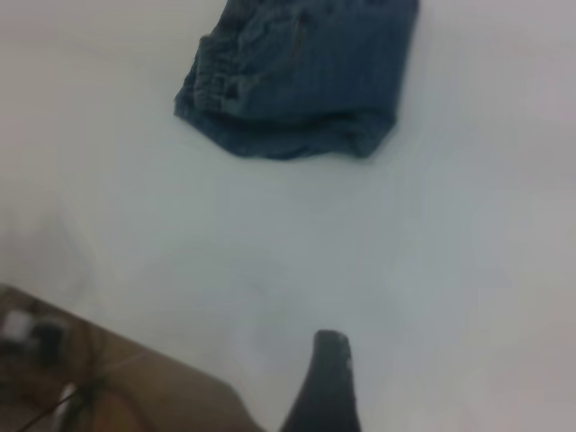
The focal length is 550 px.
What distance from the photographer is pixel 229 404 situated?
0.548 meters

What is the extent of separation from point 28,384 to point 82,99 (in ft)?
1.181

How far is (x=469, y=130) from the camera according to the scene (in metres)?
0.568

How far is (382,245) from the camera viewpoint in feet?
1.826

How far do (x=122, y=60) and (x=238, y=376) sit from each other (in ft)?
1.440

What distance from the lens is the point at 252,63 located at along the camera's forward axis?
0.620 metres

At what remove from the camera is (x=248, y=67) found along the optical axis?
0.622 metres

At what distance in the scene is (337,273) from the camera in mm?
560

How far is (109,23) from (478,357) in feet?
2.046

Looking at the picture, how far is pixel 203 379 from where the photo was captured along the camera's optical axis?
563mm

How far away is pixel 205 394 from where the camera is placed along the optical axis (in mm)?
557

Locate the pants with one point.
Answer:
(296, 80)

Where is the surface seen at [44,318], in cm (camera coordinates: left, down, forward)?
(27.5, 11.3, 63.7)

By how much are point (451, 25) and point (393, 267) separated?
0.280 metres

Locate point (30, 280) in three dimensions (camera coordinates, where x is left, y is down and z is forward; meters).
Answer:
(0.301, 0.072, 0.659)
